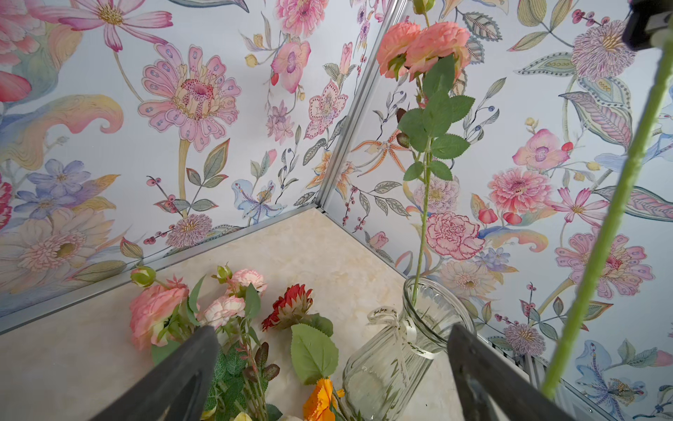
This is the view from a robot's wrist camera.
1. Nudging the red bloom seen at [291, 307] sideways with fingers on its right side in the camera's view: toward the gripper or away from the gripper?
Away from the gripper
2. To tap the red bloom seen at [291, 307] on the edge farthest from the gripper, which edge should the gripper aim for, right or left as seen by the camera?
Left
